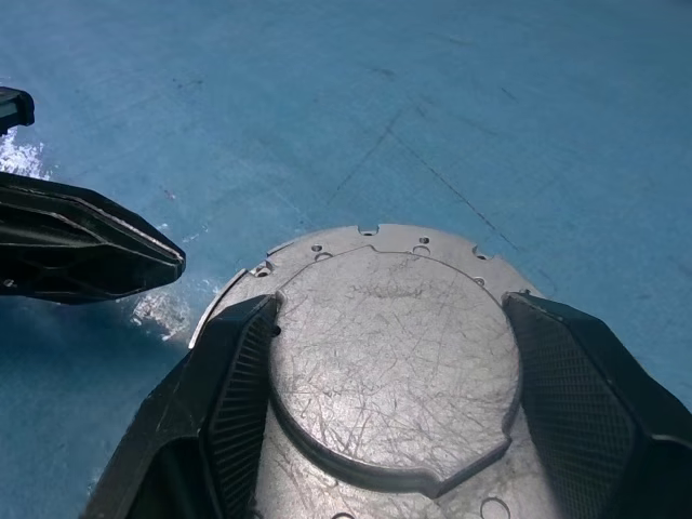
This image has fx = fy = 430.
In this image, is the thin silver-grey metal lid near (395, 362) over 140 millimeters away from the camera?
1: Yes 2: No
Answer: 2
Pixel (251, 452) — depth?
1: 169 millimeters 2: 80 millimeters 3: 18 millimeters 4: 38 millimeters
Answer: 2
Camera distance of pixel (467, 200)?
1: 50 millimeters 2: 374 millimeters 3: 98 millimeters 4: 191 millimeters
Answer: 4
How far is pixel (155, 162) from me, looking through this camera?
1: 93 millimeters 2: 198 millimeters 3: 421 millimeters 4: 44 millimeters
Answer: 2
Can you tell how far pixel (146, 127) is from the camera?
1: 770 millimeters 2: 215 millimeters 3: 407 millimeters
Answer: 2
